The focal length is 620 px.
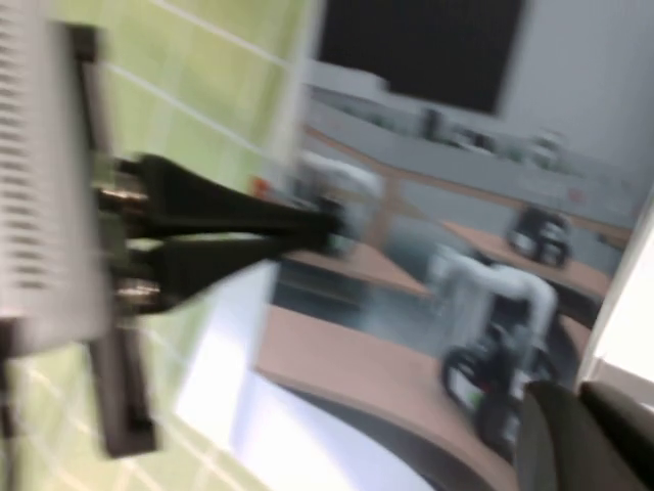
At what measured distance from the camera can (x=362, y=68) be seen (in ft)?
0.834

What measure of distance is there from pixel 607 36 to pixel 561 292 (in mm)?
87

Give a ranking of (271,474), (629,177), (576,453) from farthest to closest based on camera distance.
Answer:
(271,474) > (629,177) > (576,453)

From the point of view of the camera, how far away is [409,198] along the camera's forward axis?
0.247 m

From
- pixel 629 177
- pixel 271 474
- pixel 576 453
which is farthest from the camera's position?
pixel 271 474

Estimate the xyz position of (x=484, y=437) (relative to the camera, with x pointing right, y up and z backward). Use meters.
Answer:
(0.062, -0.069, -0.241)

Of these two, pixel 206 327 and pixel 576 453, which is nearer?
pixel 576 453

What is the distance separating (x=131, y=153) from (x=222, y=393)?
14.0 centimetres

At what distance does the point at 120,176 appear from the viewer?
0.656 feet

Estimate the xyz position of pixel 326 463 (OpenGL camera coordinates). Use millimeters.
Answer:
(1, -92, -279)

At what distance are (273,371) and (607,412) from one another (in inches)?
7.98

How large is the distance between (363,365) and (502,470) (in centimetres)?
6.7

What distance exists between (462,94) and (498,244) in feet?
0.189

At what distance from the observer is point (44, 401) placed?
390 mm

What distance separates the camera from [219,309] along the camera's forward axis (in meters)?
0.307

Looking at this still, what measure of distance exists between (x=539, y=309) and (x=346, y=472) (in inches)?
4.40

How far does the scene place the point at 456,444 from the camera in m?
0.247

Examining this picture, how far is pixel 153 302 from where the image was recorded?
0.658ft

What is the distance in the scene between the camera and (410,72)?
24.2 centimetres

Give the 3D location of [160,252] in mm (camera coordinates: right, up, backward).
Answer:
(-54, 2, -204)

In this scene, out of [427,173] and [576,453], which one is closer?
[576,453]

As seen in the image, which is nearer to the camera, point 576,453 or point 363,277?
point 576,453

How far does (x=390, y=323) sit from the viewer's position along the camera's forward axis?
25.6cm
